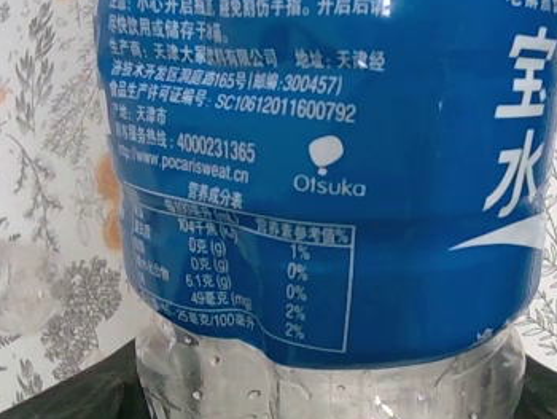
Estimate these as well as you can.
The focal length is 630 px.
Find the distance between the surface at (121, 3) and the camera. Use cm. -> 7.4 cm
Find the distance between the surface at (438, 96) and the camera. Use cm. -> 6.3 cm
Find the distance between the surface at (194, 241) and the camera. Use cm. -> 7.5 cm
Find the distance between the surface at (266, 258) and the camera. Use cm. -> 7.0 cm
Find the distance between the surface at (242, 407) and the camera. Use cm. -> 8.2 cm
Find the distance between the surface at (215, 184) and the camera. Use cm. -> 7.0 cm
